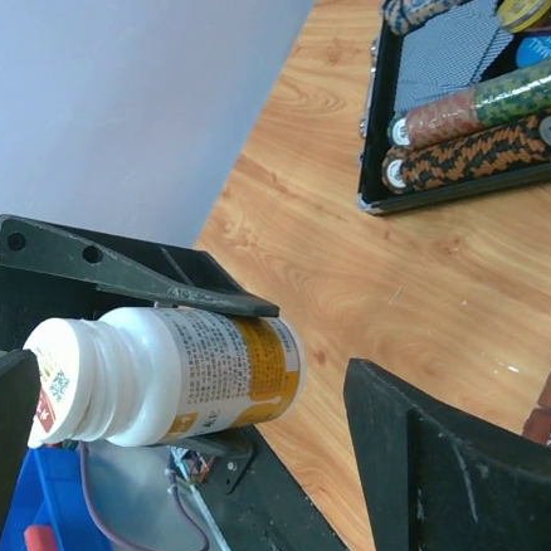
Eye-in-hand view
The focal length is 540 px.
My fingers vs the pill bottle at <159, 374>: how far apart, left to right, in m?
left: 0.011 metres
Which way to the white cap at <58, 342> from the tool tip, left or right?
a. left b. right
a.
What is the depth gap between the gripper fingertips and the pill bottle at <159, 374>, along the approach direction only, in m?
0.012 metres
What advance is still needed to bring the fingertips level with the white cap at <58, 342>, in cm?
1.6 centimetres
